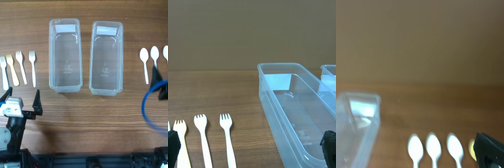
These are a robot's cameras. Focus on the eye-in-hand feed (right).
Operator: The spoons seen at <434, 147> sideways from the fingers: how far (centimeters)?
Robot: Right by 9.1 centimeters.
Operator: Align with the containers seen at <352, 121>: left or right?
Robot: Left.
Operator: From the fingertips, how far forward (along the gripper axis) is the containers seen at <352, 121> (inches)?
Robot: About 12.7 inches.
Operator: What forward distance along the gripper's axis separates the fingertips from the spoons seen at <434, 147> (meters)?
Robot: About 0.229 meters.
